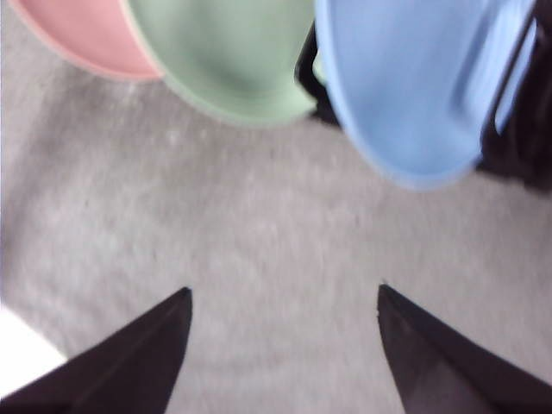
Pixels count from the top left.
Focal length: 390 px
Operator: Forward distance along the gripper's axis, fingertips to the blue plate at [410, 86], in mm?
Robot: 157 millimeters
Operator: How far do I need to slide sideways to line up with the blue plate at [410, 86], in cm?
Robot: 8 centimeters right
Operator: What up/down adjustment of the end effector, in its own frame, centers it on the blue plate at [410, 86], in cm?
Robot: 5 centimeters up
